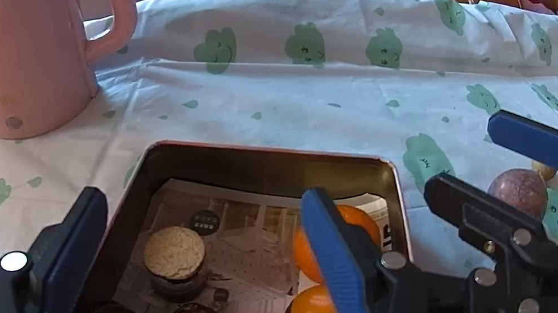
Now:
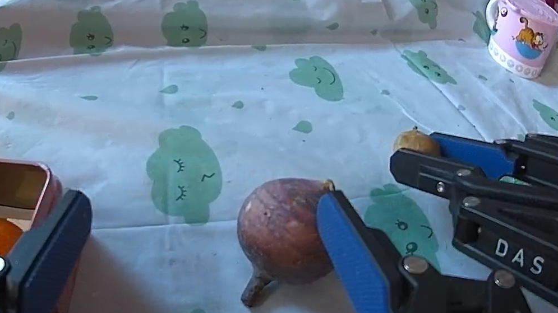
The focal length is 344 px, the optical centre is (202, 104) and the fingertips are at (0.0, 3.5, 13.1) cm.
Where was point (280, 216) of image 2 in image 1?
[524, 190]
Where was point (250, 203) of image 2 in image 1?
[503, 183]
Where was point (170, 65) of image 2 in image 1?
[382, 82]
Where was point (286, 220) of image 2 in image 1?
[527, 191]
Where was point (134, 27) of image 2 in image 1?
[344, 45]
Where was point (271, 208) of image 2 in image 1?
[518, 185]
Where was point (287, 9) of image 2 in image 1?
[456, 42]
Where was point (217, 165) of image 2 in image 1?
[450, 164]
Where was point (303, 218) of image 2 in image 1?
[535, 190]
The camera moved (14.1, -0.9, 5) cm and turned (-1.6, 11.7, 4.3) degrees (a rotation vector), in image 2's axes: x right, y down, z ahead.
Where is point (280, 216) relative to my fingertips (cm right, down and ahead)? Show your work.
Same point in image 1: (524, 190)
Lens distortion: too large to triangulate
Depth ~ 12.6 cm
Right of the camera ~ 3.0 cm
Down from the camera ~ 4.4 cm
Offset = (right, down, depth) - fingertips = (3.0, 4.4, 12.6) - (0.0, 3.5, 13.1) = (3.0, 0.9, -0.5) cm
Between the fingers? maybe
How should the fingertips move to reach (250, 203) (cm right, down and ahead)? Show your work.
Same point in image 1: (503, 183)
Lens distortion: too large to triangulate
Depth ~ 13.9 cm
Right of the camera ~ 2.0 cm
Down from the camera ~ 4.2 cm
Offset = (right, down, depth) - fingertips = (2.0, 4.2, 13.9) - (0.0, 3.5, 13.1) = (2.0, 0.7, 0.8) cm
Between the fingers? maybe
